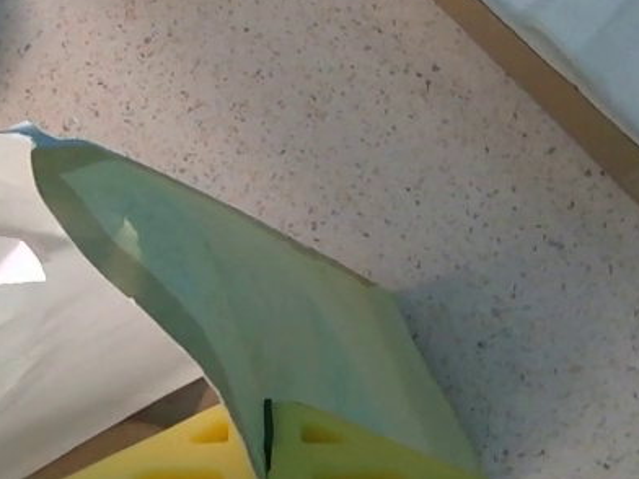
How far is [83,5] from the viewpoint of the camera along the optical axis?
0.384m

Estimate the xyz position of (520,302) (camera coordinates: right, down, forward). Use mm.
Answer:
(97, 30, 325)

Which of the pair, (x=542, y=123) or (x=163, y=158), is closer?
(x=542, y=123)

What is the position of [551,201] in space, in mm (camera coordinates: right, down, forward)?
(114, -19, 326)

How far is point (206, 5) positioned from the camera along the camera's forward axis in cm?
36.8

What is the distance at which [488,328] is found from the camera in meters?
0.326

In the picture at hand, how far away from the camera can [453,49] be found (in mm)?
340

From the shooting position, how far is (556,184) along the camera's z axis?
326 millimetres

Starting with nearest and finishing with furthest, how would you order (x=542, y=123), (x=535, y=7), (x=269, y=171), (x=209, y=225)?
(x=209, y=225)
(x=535, y=7)
(x=542, y=123)
(x=269, y=171)

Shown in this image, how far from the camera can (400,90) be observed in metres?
0.344

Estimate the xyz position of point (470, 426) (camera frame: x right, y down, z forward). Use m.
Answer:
(0.072, 0.090, 0.324)

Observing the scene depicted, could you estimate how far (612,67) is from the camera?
278mm

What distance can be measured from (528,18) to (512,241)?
0.107 meters

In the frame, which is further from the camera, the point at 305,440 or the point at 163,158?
the point at 163,158

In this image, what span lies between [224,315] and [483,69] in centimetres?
28.4

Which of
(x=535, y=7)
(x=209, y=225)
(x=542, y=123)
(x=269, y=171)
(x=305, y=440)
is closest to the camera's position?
(x=305, y=440)

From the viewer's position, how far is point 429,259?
0.334m

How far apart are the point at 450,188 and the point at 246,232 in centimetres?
24.2

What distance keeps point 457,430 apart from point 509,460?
0.032m

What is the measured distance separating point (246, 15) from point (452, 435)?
0.818 ft

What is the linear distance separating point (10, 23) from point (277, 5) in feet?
0.597

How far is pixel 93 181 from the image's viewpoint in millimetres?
84
